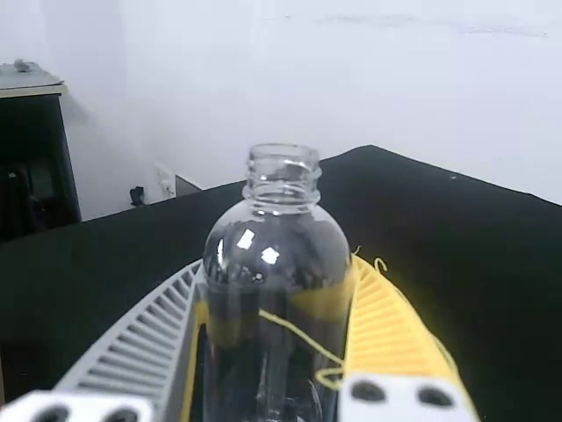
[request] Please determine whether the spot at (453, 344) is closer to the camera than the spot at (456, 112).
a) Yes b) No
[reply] a)
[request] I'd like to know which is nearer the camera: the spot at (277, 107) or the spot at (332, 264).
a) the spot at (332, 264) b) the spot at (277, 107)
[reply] a)
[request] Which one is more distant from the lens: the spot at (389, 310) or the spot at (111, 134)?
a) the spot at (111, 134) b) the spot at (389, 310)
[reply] a)
